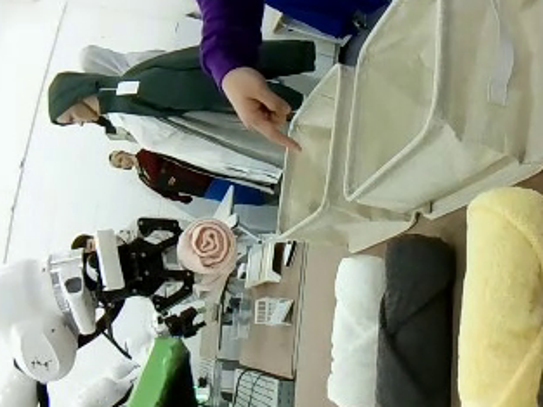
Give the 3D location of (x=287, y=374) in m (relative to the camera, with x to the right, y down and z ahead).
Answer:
(0.044, 0.601, 2.159)

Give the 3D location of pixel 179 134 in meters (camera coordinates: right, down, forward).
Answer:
(-0.345, -0.254, 2.320)

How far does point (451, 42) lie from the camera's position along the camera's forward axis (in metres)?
0.535

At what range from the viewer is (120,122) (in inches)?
93.65

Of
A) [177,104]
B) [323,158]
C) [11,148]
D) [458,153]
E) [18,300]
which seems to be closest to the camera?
[458,153]

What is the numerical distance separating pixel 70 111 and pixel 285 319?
117.9cm

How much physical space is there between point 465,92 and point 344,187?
27.5 cm

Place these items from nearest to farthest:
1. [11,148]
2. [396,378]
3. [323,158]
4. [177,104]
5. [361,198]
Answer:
[396,378] → [361,198] → [323,158] → [177,104] → [11,148]

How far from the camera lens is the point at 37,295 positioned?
0.811m

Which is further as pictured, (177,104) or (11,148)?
(11,148)

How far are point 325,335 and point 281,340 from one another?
3.830ft

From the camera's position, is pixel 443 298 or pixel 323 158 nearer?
pixel 443 298

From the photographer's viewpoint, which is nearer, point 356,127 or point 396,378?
point 396,378

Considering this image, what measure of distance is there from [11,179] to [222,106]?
4116 mm

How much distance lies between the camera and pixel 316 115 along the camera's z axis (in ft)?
3.435

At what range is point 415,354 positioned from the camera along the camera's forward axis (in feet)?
2.135

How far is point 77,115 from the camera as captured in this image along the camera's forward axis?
2.472 metres

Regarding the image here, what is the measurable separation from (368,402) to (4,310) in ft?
1.671

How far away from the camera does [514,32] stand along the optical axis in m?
0.574

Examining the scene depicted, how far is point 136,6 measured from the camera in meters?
6.236

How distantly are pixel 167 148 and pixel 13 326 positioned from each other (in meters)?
1.661

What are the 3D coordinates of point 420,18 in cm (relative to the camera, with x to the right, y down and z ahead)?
(17.3, -22.1, 71.0)

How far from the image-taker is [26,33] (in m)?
6.161
